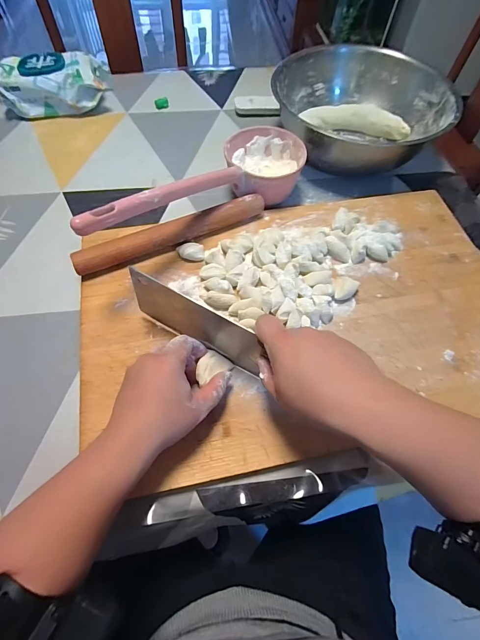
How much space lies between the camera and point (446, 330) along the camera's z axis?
0.42 m

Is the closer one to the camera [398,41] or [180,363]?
[180,363]

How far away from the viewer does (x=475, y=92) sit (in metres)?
1.11

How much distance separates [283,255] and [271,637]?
0.39 metres

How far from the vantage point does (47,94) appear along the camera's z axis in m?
0.60

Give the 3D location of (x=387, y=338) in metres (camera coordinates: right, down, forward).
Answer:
(0.183, 0.023, 0.409)

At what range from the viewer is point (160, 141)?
0.67m

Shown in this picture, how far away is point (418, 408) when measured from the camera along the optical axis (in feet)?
0.80

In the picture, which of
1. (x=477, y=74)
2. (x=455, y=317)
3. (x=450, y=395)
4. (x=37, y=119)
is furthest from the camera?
(x=477, y=74)

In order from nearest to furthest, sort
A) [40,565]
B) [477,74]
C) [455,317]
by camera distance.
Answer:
1. [40,565]
2. [455,317]
3. [477,74]

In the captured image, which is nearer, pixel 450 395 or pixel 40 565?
pixel 40 565

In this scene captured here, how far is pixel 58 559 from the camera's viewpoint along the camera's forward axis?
0.758 feet

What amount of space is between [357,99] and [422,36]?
1594mm

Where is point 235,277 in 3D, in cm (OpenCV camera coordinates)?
(-0.5, -5.5, 42.2)

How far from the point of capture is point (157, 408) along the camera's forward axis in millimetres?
288

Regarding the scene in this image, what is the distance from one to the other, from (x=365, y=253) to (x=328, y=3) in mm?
2194

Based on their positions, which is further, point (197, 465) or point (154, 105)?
point (154, 105)

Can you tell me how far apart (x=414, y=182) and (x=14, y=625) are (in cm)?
80.9

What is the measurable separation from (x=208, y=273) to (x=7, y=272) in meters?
0.28

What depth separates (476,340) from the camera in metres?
0.41

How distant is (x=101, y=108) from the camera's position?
2.170 ft

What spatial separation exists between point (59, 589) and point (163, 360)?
6.90 inches

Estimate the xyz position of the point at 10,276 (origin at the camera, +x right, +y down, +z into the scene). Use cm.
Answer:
(-31.9, -6.0, 45.8)
